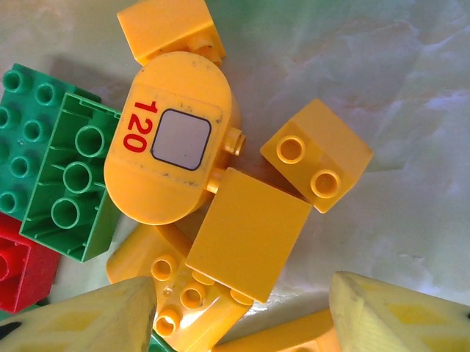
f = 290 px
How far away from the viewer does the green brick at <33, 94> sit?
Options: 80 mm | 121 mm
=> 121 mm
the yellow rectangular plastic brick at <253, 223>, width
Options: 12 mm | 20 mm | 31 mm | 8 mm
=> 31 mm
What is the distance between the camera and the yellow rectangular plastic brick at <253, 223>?
Options: 199 mm | 98 mm
=> 98 mm
what's the real distance the green brick at <33, 94> to the yellow rectangular plastic brick at <253, 223>
Options: 109 mm | 219 mm
=> 109 mm
